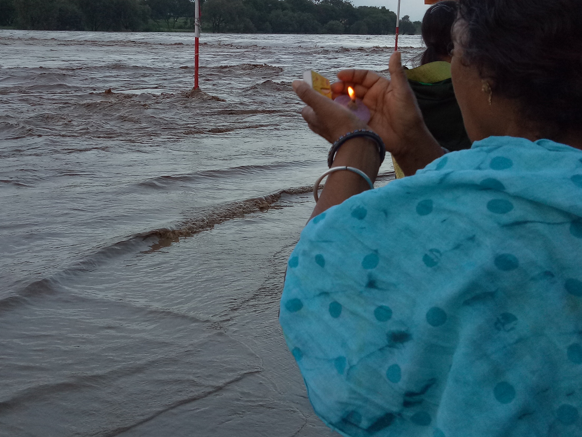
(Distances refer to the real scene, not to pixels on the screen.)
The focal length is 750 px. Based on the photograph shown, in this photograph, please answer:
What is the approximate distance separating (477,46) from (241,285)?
455 cm

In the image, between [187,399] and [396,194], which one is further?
[187,399]

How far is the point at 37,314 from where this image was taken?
4781mm

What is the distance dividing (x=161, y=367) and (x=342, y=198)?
9.87ft

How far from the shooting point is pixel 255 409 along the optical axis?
12.3 ft

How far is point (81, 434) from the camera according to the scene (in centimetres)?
337

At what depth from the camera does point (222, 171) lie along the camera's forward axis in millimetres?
10514

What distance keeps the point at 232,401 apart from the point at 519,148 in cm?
298

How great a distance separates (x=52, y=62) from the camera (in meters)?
35.4

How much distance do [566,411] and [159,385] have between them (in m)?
3.11

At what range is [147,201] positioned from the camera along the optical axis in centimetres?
838

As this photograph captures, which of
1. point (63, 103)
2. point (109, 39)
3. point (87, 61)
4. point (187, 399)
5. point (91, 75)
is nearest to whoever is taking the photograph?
point (187, 399)

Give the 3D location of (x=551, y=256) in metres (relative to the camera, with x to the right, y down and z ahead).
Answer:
(0.33, 0.05, 0.97)

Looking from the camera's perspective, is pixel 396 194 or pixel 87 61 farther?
pixel 87 61

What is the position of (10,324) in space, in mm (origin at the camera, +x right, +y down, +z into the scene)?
(-1718, 648, 4590)

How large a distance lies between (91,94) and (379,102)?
20.8 meters

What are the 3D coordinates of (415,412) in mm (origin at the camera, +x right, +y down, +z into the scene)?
(166, 258, 1043)

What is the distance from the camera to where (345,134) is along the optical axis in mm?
1431

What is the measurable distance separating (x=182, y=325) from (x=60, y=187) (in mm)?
4734

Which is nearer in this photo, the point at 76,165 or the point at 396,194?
the point at 396,194

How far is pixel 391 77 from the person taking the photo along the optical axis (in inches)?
61.9

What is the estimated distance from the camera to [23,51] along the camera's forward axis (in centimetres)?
4397

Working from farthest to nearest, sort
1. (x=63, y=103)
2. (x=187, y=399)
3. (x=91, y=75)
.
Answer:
(x=91, y=75) > (x=63, y=103) > (x=187, y=399)
